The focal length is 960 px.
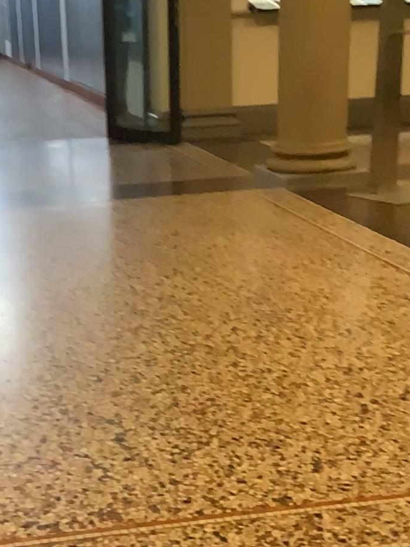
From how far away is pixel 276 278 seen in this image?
11.9 feet

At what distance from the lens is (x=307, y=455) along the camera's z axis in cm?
216

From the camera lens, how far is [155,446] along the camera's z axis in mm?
2214

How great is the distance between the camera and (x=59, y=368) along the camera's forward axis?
2.72 meters

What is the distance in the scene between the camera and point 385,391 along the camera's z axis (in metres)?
2.53

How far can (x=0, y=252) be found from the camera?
4.10m

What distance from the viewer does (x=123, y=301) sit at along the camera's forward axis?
11.0 ft

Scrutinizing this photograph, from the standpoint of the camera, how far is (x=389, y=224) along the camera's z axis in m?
4.61
